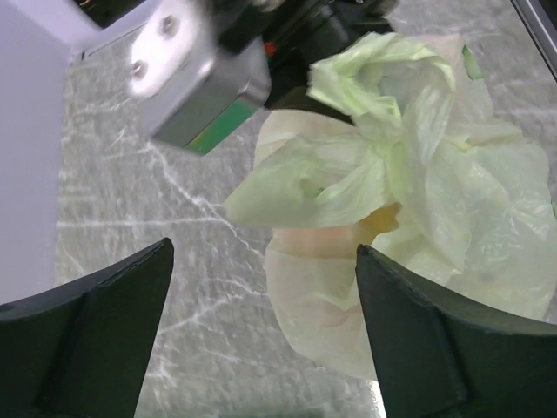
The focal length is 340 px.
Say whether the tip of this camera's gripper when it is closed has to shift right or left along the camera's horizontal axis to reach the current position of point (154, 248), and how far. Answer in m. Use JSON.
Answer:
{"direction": "left", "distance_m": 0.043}

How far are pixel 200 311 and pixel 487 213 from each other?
13.03 inches

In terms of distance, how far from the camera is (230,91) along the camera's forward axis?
0.099 metres

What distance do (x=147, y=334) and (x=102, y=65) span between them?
0.657 meters

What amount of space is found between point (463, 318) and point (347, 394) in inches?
12.40

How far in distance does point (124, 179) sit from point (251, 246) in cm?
25.0

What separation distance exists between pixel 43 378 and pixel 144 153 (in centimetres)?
50.2

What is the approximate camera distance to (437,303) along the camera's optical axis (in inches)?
3.28

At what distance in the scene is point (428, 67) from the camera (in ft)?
0.468

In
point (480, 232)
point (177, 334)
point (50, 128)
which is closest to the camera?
point (480, 232)

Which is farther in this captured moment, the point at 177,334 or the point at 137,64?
the point at 177,334

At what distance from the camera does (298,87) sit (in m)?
0.149

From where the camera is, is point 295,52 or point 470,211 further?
point 470,211

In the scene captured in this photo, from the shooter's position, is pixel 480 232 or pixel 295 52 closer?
pixel 295 52

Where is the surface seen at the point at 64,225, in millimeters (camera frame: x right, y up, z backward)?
(-347, -23, -551)

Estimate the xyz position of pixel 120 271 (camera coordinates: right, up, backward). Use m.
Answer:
(-0.050, -0.019, -0.107)

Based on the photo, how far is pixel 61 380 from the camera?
75 millimetres

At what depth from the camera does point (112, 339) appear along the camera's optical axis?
97mm

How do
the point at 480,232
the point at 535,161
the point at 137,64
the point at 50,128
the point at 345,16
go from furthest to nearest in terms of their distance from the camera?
the point at 50,128 → the point at 535,161 → the point at 480,232 → the point at 345,16 → the point at 137,64

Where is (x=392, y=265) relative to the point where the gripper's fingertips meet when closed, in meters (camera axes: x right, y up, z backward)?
(0.045, -0.001, 0.033)

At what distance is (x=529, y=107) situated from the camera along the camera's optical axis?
13.76 inches

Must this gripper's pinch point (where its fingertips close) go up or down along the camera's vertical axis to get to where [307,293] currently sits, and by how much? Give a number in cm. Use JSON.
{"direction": "down", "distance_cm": 4.7}

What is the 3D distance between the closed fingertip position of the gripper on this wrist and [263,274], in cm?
26.3

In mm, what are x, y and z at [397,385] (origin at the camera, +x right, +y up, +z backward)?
(36, -52, -100)

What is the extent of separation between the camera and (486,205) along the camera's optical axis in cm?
22.8

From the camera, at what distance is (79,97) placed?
0.626 metres

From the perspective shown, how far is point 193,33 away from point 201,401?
1.340 feet
